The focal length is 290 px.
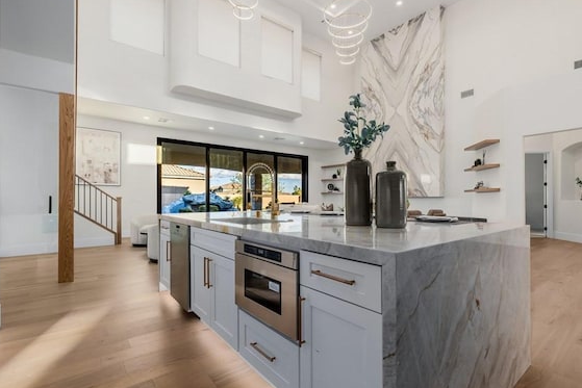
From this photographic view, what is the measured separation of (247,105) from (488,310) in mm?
6053

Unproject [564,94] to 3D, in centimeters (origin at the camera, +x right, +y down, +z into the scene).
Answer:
(468, -170, 483)

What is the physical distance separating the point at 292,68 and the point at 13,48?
5.04 meters

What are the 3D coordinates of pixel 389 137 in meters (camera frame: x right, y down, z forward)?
(2.67, -1.50, 7.74)

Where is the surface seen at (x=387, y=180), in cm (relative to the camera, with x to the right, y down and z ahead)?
(48, -7, 142)

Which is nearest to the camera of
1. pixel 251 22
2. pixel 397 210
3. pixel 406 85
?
pixel 397 210

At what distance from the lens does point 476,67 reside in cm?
630

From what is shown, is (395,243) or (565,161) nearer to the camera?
(395,243)

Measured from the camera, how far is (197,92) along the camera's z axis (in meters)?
5.66

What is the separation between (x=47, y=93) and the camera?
346 centimetres

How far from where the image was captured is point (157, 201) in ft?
22.3

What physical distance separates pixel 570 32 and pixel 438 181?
3.37 metres

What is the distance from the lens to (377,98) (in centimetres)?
808

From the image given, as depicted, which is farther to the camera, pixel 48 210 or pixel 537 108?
pixel 537 108

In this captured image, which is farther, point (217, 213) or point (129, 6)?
point (129, 6)

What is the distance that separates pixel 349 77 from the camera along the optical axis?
920 cm

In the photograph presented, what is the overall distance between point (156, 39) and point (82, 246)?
4.12 meters

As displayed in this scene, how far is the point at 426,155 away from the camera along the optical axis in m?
6.92

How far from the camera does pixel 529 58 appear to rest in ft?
18.0

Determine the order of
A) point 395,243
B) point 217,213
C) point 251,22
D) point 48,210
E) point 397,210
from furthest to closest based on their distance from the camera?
point 251,22
point 48,210
point 217,213
point 397,210
point 395,243

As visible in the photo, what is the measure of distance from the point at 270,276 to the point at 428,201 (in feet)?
22.2

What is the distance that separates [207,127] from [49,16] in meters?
3.83

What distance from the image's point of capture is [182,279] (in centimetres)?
233
